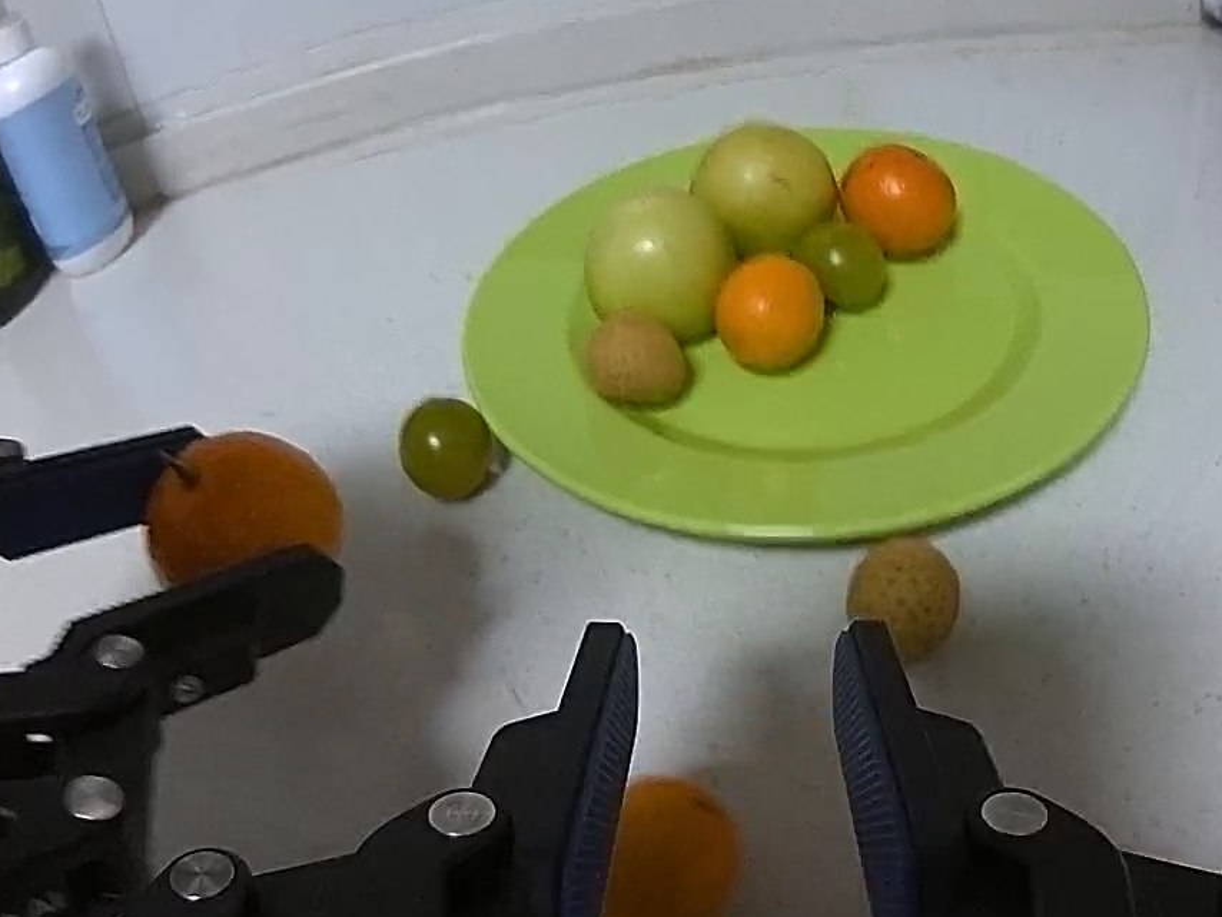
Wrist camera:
width of the smaller orange at column 900, row 196?
Answer: 4.1 centimetres
Say which is more distant from the camera: the green tomato at column 447, row 448 or the smaller orange at column 900, row 196.
Answer: The smaller orange
Depth of the green plate from the viewer?
Answer: 25.8 centimetres
